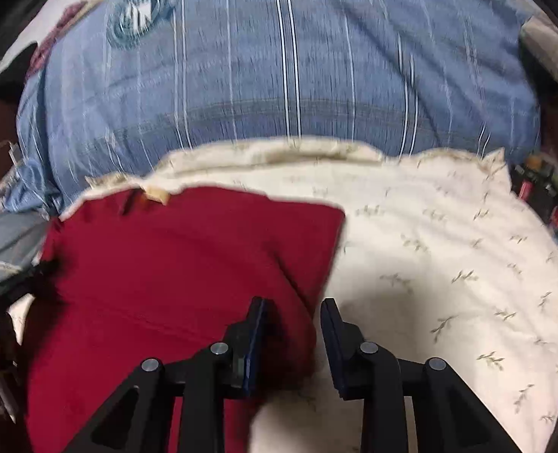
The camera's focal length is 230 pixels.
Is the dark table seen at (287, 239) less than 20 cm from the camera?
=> This photo doesn't show any dark table.
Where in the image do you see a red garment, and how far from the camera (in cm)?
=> (179, 272), 15.0 cm
